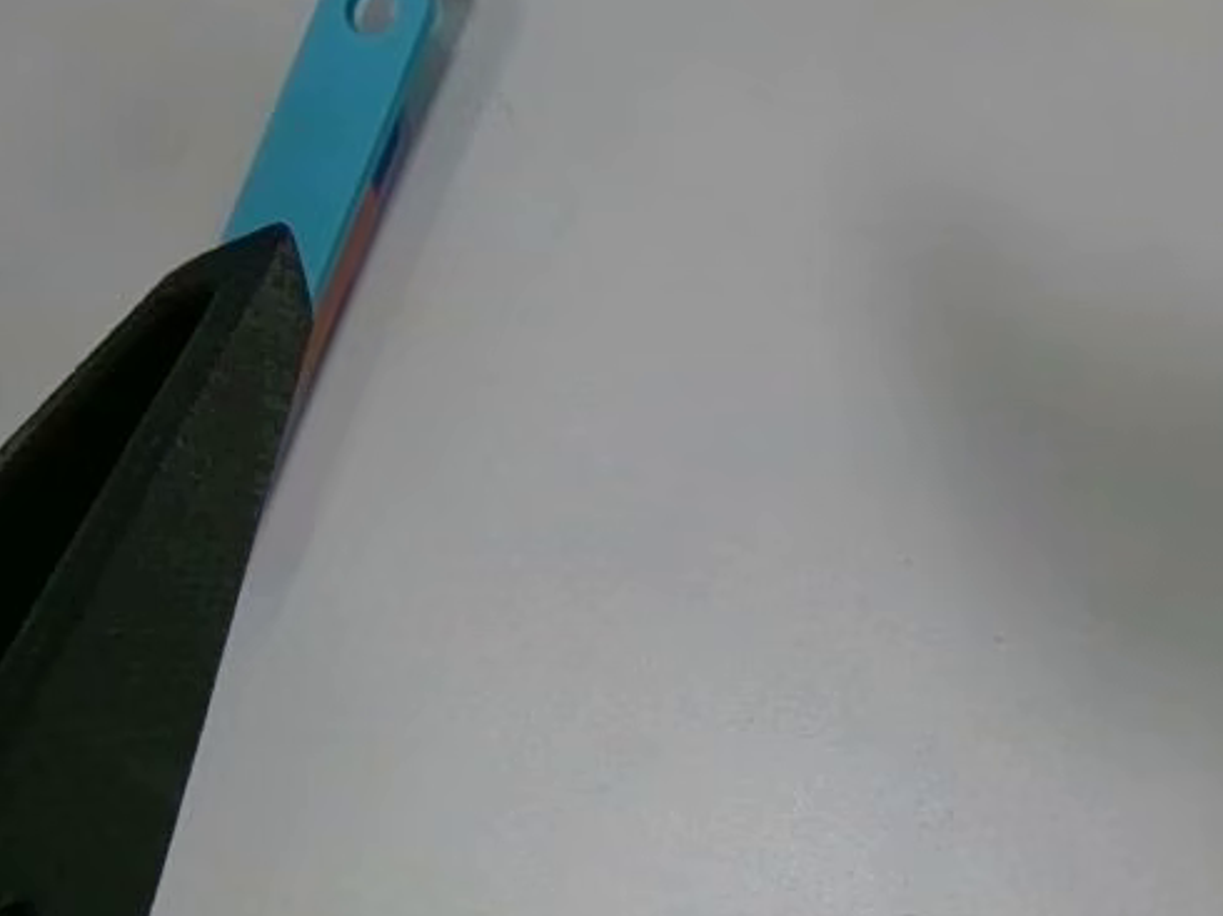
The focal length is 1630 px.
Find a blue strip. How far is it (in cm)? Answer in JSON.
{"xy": [333, 128], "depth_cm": 26.7}
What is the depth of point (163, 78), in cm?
28.9
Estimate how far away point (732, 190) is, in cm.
26.4
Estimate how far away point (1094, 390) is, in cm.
24.7
